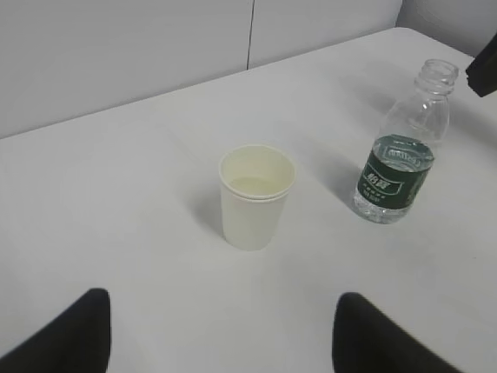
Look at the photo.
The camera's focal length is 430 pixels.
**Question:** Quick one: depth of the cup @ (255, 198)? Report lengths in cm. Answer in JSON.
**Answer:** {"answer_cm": 37.3}

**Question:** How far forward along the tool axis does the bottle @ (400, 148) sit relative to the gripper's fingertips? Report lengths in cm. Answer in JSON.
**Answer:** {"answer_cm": 30.3}

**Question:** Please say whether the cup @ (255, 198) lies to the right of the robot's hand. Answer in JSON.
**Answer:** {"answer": true}

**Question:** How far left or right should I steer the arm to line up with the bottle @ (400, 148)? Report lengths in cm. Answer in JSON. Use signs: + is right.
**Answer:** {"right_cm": 17.1}

